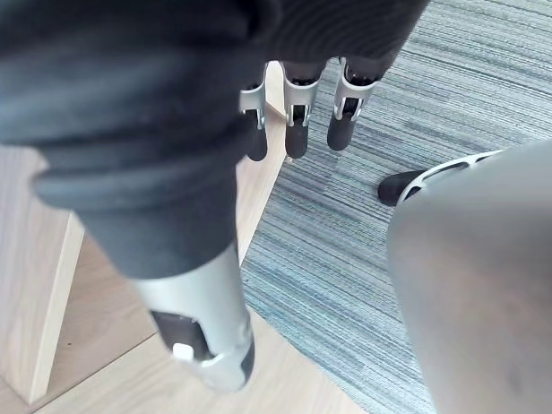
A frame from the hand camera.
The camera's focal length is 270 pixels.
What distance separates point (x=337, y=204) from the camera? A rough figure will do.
~60 cm
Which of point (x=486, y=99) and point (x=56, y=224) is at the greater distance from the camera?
point (x=486, y=99)
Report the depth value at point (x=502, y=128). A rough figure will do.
~50 cm
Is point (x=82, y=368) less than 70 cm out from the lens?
yes
